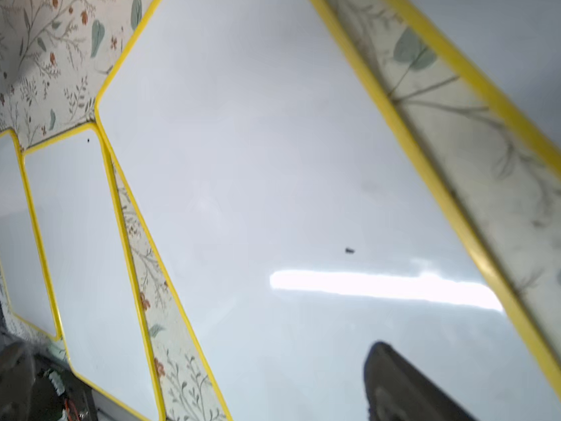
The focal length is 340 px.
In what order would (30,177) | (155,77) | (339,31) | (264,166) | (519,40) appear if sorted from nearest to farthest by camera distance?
(519,40) < (339,31) < (264,166) < (155,77) < (30,177)

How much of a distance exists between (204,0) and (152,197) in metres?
0.15

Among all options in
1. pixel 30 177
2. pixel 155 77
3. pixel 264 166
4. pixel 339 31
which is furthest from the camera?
pixel 30 177

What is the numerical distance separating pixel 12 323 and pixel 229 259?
24.92 inches

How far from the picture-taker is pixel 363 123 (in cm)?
17.6

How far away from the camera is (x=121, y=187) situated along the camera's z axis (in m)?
0.29

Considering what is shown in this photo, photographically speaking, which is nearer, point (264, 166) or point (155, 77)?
point (264, 166)

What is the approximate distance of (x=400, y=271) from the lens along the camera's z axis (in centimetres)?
18.9

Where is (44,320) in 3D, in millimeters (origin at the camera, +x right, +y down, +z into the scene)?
(-371, 165, 479)

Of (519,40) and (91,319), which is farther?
(91,319)

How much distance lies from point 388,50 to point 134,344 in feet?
1.11

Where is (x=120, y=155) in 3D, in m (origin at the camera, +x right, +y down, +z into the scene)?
(-0.147, -0.046, 0.281)

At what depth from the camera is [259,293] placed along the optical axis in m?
0.24

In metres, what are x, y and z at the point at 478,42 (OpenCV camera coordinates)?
(0.075, -0.062, 0.148)

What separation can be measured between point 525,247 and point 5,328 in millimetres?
856

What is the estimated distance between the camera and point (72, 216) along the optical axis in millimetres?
354

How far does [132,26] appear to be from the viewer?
0.764 ft

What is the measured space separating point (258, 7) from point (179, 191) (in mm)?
135

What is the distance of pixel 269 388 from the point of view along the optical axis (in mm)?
258

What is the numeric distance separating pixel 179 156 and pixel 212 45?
8.0 cm

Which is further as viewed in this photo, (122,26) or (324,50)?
(122,26)

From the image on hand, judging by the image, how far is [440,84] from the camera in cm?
15.8

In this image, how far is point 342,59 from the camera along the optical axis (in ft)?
0.56
